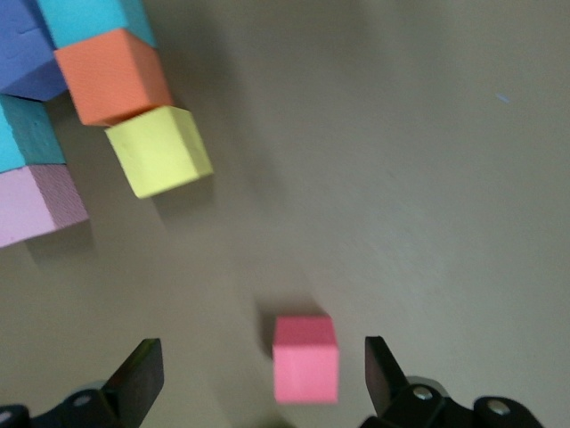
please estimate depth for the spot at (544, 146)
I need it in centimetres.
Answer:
33.7 cm
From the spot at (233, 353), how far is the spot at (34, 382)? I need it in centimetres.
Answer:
24.0 cm
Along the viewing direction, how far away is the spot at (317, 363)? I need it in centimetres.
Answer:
32.2 cm
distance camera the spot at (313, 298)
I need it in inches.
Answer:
14.7 in
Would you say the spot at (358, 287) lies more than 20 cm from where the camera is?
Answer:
Yes
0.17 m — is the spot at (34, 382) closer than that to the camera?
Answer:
No
